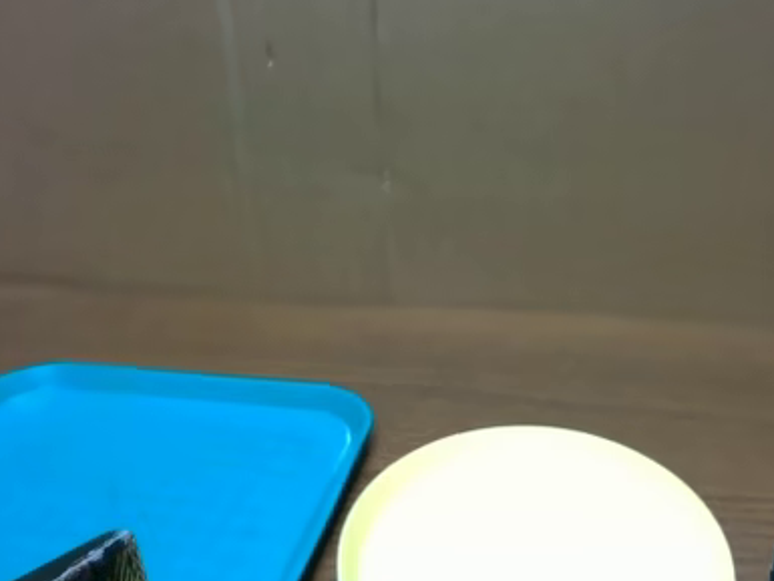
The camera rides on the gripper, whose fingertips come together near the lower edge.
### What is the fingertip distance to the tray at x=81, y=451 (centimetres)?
41.9 centimetres.

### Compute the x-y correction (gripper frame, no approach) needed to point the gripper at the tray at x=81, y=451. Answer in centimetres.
Left by 24.8 centimetres, down by 18.2 centimetres.

